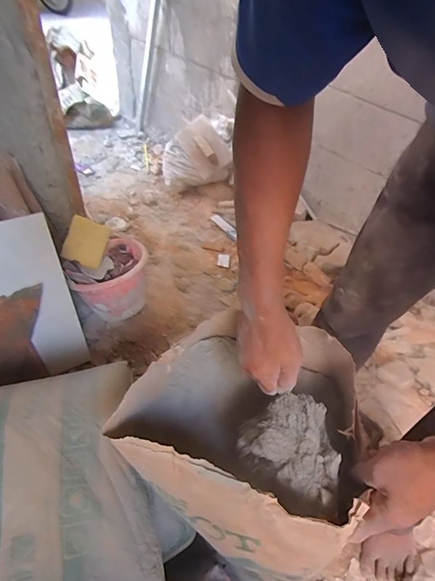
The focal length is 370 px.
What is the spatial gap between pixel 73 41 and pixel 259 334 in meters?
2.01

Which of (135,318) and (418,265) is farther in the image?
(135,318)

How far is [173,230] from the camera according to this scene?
1491 millimetres

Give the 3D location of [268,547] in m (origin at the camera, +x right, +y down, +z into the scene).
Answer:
(0.058, 0.290, 0.411)

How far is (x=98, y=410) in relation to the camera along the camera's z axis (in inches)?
21.51

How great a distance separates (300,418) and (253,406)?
0.16 m

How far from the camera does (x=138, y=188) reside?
1.70m

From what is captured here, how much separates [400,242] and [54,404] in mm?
553

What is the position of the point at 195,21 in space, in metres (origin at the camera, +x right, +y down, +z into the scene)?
(-0.080, -0.987, 1.355)

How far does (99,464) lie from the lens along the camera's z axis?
0.49 m

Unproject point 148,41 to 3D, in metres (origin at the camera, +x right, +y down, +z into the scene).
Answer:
(-0.288, -1.043, 1.546)

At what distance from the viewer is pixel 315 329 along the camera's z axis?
0.49 meters

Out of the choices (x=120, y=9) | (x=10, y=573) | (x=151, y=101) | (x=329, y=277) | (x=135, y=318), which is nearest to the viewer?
(x=10, y=573)

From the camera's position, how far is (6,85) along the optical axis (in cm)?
81.5

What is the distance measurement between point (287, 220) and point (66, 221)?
889 millimetres

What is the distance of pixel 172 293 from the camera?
1177 mm

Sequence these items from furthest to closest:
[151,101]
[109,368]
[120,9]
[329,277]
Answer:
1. [151,101]
2. [120,9]
3. [329,277]
4. [109,368]

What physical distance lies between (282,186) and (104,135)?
1793 mm

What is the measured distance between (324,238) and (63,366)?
3.463 feet

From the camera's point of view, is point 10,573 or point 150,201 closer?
point 10,573

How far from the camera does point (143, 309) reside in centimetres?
107.4

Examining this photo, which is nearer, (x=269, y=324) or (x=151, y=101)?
(x=269, y=324)

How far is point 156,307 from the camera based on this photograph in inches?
43.20
